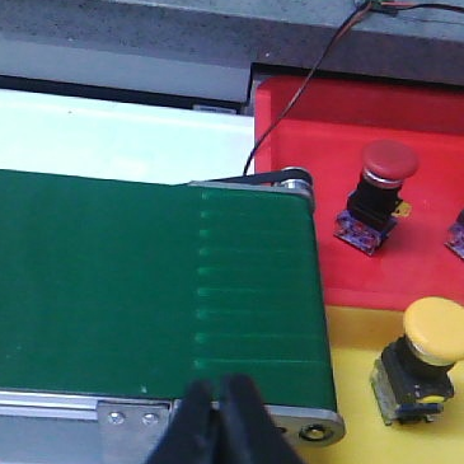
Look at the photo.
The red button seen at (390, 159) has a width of 0.034 meters.
